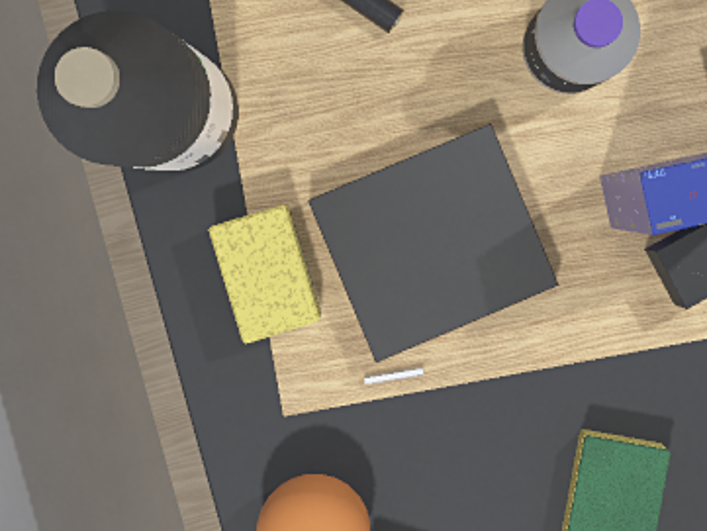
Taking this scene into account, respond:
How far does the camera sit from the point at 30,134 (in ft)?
5.186

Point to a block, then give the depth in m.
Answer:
(694, 265), 0.974 m

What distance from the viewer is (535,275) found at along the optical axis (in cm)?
99.9

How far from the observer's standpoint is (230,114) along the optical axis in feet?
3.187

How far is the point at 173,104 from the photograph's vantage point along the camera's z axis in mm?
779

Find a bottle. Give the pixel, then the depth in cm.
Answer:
[134,95], 74.9 cm

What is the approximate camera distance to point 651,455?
999mm

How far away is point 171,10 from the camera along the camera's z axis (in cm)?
102.3

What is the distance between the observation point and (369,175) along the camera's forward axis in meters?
0.999
